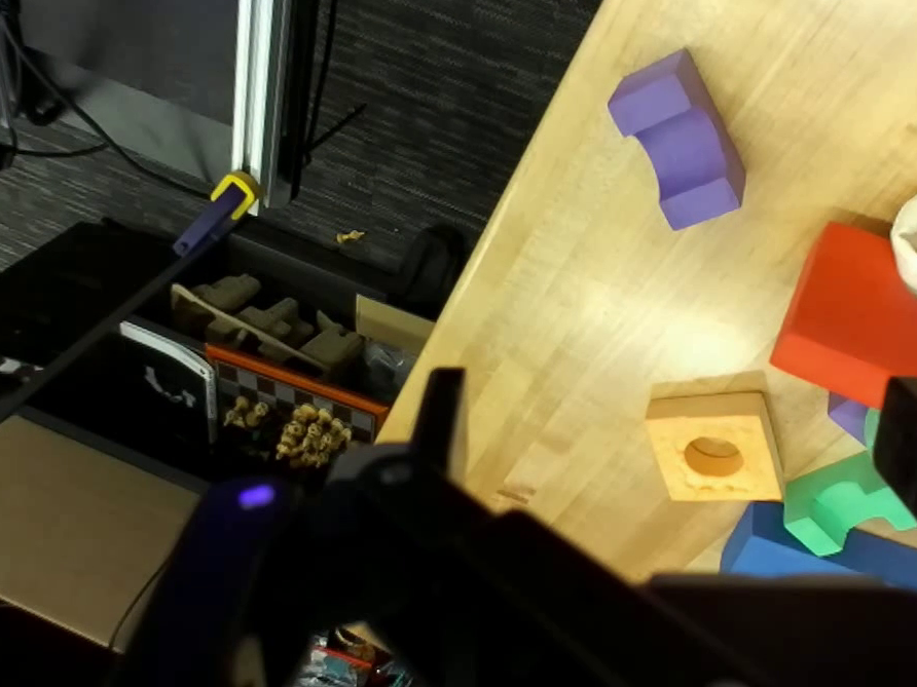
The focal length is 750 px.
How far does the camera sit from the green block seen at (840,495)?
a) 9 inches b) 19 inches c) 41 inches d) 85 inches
b)
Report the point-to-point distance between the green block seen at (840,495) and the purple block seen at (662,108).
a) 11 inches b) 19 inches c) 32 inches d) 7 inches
a)
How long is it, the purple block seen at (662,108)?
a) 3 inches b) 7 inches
a)
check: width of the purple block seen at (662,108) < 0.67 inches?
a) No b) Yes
a)
